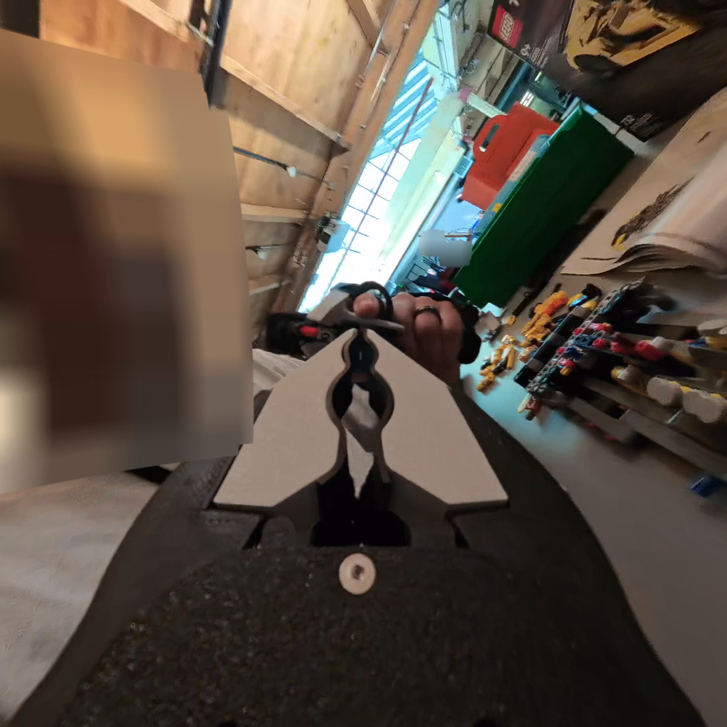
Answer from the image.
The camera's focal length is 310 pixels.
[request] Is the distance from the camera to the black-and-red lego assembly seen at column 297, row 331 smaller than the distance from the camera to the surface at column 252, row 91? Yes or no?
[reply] Yes.
